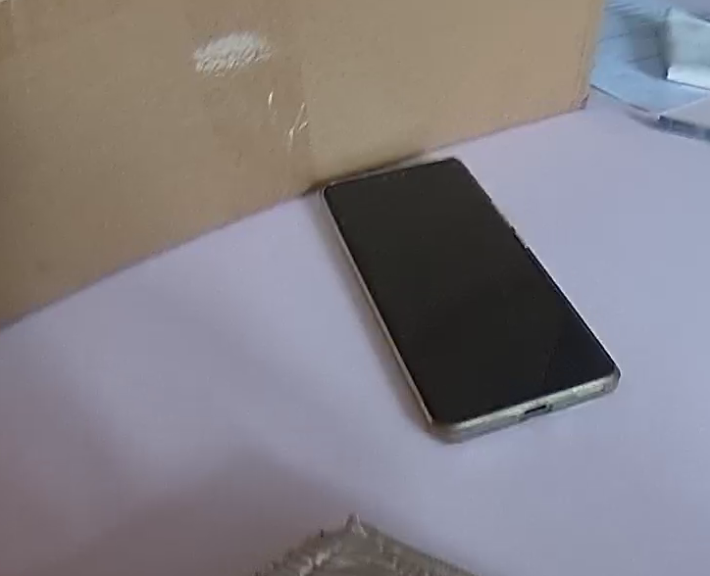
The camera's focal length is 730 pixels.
**Question:** How much is the distance from the surface at (271, 159) to the surface at (668, 463)? Answer in meters. Digits only.
**Answer:** 0.217

**Question:** How much is the distance from the surface at (233, 81) to the surface at (391, 120)? Answer in meters. Digits only.
**Answer:** 0.086

**Question:** How much is the distance from the surface at (632, 457) to the surface at (126, 447)? Answer in meters. Digits only.
**Answer:** 0.168

**Question:** Estimate the camera's range to the surface at (391, 120). Answer in meters. Digits only.
**Answer:** 0.353

**Question:** Need the farther of the surface at (632, 457) and the surface at (233, 81) from the camera.
**Answer:** surface at (233, 81)

